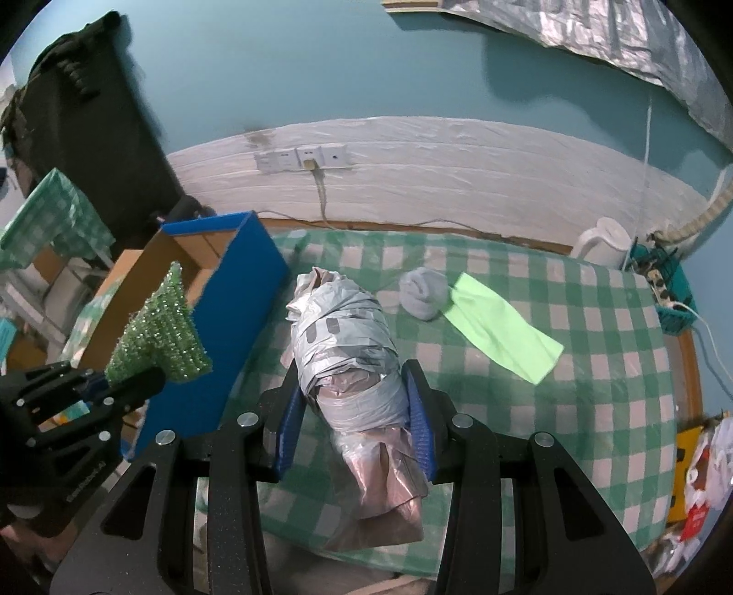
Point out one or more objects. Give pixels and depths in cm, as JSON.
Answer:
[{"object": "lime-green cloth strip", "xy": [500, 325], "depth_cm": 30.6}, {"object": "rolled grey sock", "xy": [424, 293], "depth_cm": 31.7}]

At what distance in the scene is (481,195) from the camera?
2.420 ft

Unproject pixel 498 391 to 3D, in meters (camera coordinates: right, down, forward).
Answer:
(0.162, 0.107, 0.276)

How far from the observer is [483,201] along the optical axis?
75.4 centimetres

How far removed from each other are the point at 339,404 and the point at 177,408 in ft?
0.72

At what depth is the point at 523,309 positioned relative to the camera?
320mm

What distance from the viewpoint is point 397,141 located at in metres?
0.69

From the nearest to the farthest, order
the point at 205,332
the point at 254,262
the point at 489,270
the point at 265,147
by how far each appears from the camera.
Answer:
the point at 205,332
the point at 254,262
the point at 489,270
the point at 265,147

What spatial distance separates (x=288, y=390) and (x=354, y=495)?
0.145ft

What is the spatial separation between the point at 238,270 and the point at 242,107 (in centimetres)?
72.3

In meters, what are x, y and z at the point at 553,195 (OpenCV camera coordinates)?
(0.576, -0.294, 0.633)

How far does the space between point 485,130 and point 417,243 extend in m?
0.47

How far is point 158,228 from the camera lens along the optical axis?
0.99 m

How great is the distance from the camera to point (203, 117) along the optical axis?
0.74 metres

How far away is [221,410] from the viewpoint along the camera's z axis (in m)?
0.28

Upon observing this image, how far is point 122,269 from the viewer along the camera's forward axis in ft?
1.74

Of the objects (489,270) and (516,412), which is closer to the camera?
(516,412)

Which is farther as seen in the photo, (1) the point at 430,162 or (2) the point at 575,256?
(1) the point at 430,162
